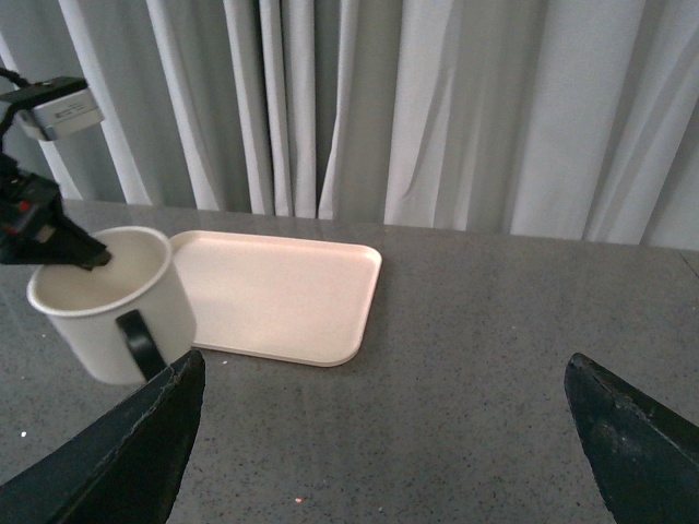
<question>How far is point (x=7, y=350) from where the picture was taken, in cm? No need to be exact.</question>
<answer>45 cm</answer>
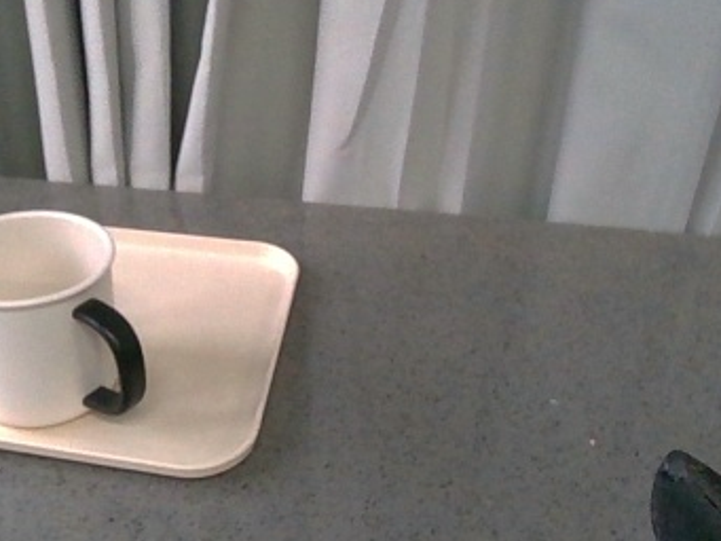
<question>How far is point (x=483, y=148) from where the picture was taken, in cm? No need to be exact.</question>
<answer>66 cm</answer>
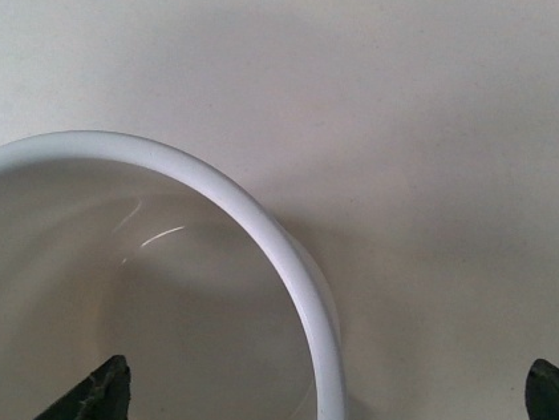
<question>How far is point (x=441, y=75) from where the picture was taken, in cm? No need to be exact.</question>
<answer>17 cm</answer>
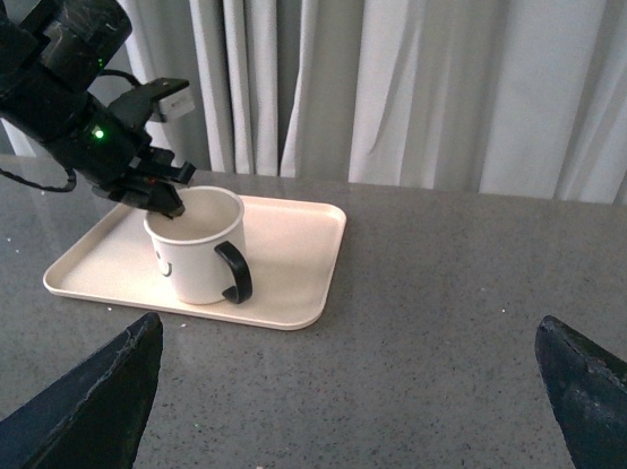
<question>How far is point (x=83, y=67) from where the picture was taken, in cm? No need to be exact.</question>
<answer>32 cm</answer>
